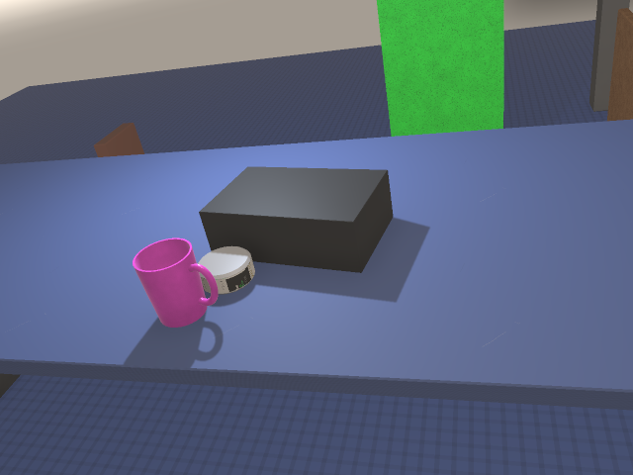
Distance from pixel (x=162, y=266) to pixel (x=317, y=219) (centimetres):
23.4
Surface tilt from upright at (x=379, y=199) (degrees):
0
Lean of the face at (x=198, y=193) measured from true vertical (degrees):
90
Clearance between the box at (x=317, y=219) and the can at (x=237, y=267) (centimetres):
0.6
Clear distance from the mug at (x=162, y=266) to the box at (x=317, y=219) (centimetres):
9.3
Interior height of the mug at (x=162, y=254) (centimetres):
9.4
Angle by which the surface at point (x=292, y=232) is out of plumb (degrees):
0
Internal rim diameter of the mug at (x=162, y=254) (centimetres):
7.5
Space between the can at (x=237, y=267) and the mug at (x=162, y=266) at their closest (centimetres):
0.9
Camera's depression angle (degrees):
31
